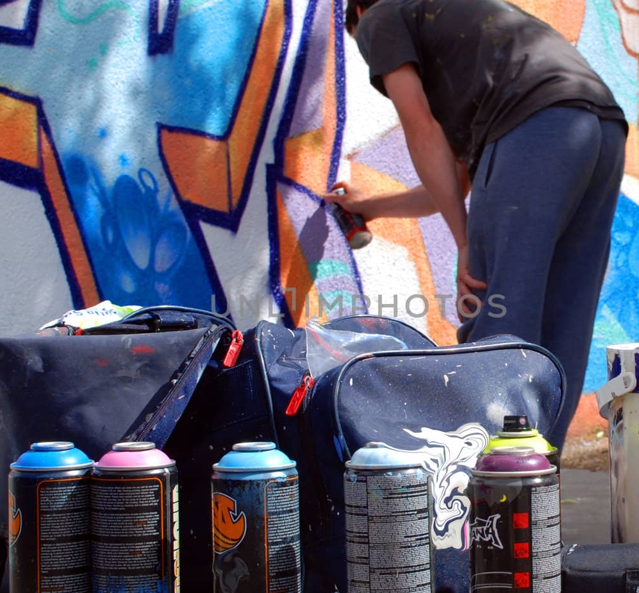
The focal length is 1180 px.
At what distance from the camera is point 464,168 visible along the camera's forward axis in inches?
154

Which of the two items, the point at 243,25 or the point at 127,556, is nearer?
the point at 127,556

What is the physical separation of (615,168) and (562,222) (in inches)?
13.1

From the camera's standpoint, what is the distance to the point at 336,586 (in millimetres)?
2313

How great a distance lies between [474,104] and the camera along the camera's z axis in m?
3.58

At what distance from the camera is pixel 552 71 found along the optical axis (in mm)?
3464

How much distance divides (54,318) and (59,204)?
0.41m

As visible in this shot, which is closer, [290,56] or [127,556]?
[127,556]

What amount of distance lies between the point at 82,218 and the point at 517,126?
172cm

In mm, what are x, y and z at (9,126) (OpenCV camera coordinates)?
(-1084, -594, 4176)

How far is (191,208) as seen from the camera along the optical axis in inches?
182

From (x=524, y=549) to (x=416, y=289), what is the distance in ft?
11.3

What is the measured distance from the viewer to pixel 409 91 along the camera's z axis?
3631 mm

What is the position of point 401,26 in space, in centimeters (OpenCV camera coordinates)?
(25, -83, 363)

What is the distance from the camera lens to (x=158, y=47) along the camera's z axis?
457 cm

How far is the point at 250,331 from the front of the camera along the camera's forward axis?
2523 mm

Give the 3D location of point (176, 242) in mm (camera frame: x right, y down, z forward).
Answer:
(-549, -207, 4567)

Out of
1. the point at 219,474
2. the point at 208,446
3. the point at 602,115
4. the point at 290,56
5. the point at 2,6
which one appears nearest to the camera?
the point at 219,474

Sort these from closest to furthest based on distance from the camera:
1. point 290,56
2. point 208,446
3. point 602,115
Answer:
point 208,446 → point 602,115 → point 290,56

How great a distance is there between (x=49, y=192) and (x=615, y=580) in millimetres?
2803

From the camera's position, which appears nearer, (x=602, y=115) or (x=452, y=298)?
(x=602, y=115)

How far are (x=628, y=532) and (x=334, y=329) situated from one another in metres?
0.78

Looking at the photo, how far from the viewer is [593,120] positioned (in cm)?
341
